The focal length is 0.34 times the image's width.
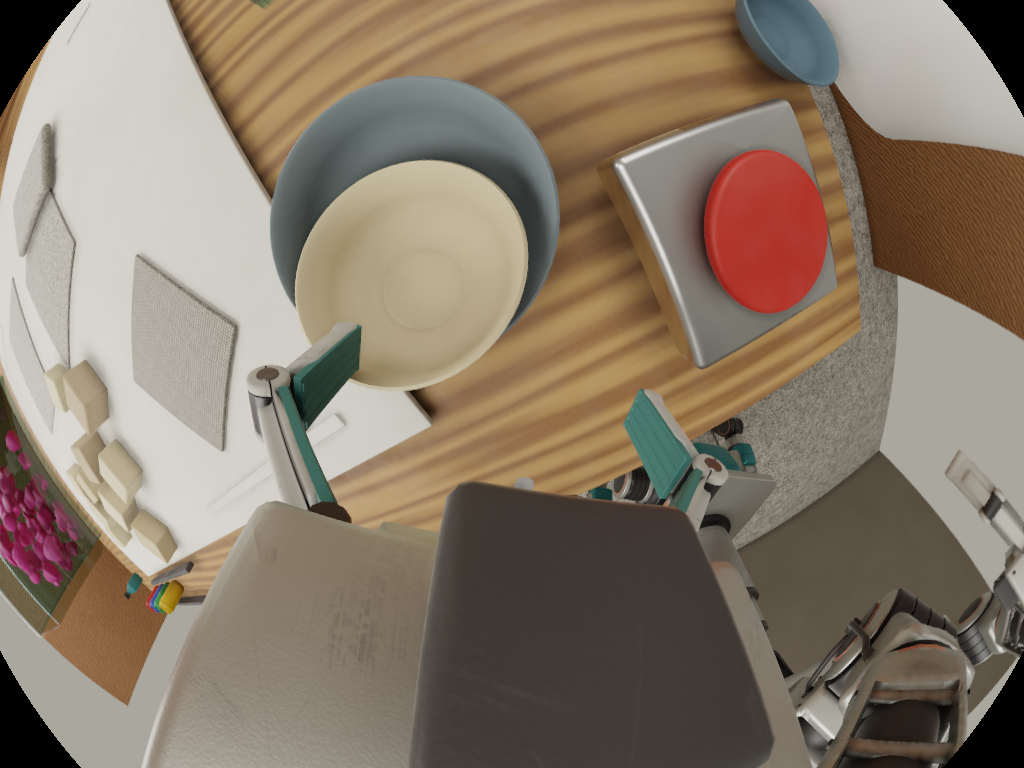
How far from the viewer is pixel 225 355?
0.25m

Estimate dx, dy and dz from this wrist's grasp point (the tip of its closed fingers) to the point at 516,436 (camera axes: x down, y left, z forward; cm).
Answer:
(5.1, -1.0, 14.3)

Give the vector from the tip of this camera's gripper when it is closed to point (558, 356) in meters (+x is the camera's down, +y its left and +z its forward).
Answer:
(-0.019, -0.043, 0.106)

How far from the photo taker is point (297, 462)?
76mm

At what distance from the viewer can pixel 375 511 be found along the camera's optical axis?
0.37 metres

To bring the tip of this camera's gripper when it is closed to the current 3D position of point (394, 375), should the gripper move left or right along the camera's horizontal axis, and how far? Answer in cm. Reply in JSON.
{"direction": "left", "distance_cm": 6.1}

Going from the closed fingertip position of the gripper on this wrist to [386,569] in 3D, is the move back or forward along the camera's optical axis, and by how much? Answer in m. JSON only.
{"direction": "back", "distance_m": 0.129}

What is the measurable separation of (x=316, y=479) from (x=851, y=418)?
2.28m

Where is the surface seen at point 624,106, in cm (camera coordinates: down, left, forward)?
(-19.9, -8.1, 18.5)

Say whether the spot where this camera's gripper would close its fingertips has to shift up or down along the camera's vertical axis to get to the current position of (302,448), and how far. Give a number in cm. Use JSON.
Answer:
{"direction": "down", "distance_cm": 2.1}

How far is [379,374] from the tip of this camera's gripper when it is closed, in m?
0.07

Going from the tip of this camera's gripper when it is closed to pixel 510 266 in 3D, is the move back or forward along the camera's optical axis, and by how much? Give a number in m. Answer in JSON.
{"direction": "forward", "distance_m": 0.020}

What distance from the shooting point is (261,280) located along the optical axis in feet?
0.74

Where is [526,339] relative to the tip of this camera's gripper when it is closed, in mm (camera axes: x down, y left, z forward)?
(-32, -17, 99)

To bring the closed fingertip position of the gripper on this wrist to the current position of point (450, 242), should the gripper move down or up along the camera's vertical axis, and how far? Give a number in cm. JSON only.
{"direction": "up", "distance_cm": 9.2}

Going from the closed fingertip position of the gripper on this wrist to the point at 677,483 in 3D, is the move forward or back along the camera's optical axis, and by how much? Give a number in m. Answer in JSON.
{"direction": "back", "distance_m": 0.035}

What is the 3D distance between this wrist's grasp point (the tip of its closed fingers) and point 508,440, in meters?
0.16

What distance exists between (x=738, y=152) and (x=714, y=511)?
76.5cm

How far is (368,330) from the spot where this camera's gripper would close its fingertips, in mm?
103

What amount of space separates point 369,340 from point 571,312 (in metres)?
0.15
